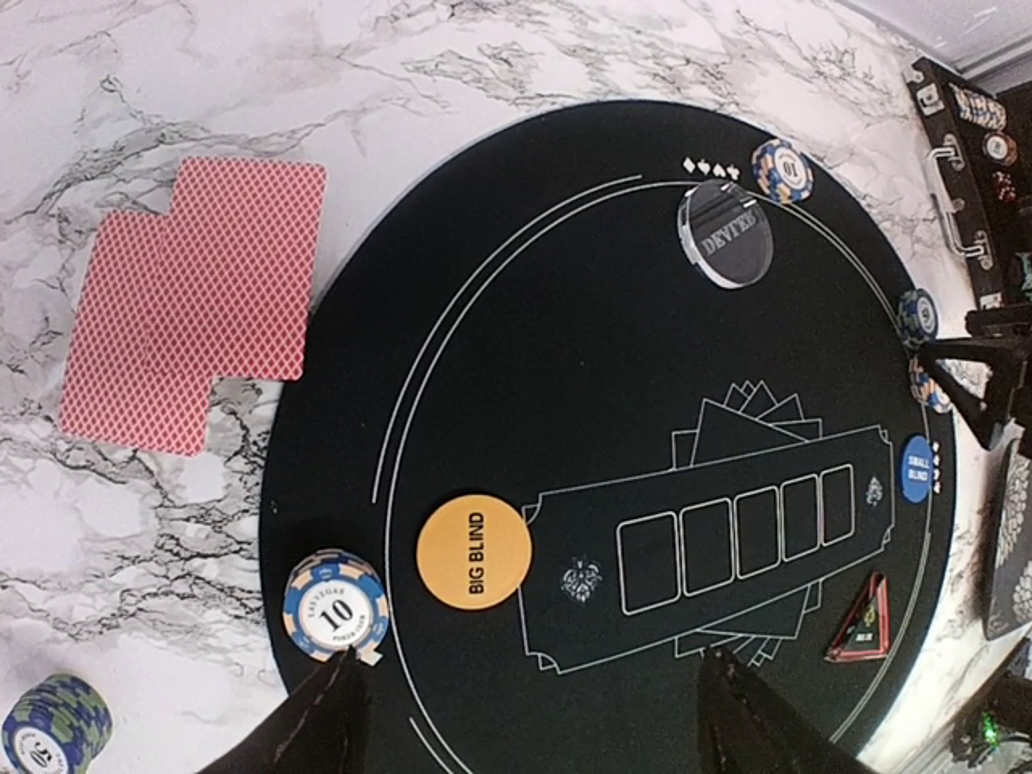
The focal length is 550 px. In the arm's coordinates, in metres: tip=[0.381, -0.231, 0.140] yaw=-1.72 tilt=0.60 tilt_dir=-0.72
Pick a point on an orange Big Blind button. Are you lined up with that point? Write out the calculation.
Orange Big Blind button: pixel (474, 550)
Where the gripper would land if lowered vertically: (424, 550)
Offset right in the image ≈ 0.020 m
Offset up in the image ≈ -0.001 m
Image right, in the arm's axes = (cos(yaw), sin(yaw)) = (cos(-1.72), sin(-1.72)) = (-0.149, -0.989)
Image up, in the arm's axes = (-sin(yaw), cos(yaw)) = (0.989, -0.149)
Move = offset right × image right + offset up × image up = 0.020 × (-0.149, -0.989) + (-0.001) × (0.989, -0.149) = (-0.004, -0.020) m
New position = tip + move = (0.381, -0.231) + (-0.004, -0.020) = (0.377, -0.251) m
Length of the move = √((-0.004)² + (-0.020)²) = 0.02040 m
Lined up (within 0.02 m)? 0.02040 ≥ 0.02, so no
